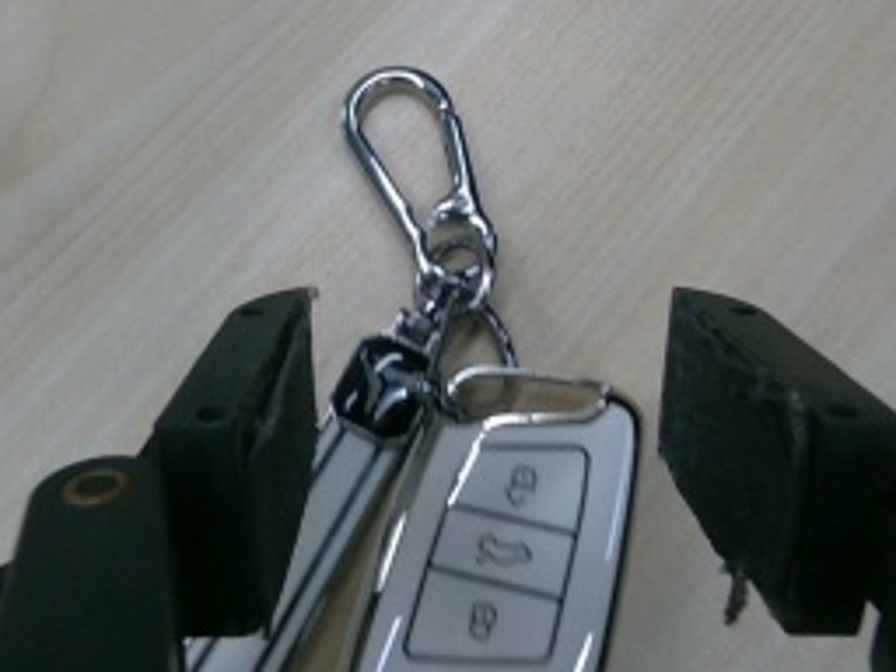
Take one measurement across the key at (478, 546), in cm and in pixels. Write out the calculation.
Real size ≈ 3.7 cm
Endpoints: (390, 527), (616, 576)
Size in pixels = √((616 - 390)² + (576 - 527)²) = 231 px
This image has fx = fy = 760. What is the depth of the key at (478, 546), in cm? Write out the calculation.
Depth = focal length · real size / size in pixels = 760 · 3.7 / 231 = 12.2 cm
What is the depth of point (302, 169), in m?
0.150
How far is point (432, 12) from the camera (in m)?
0.157
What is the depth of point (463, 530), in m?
0.123
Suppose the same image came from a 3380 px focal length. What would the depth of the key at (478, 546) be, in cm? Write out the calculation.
Depth = focal length · real size / size in pixels = 3380 · 3.7 / 231 = 54.1 cm
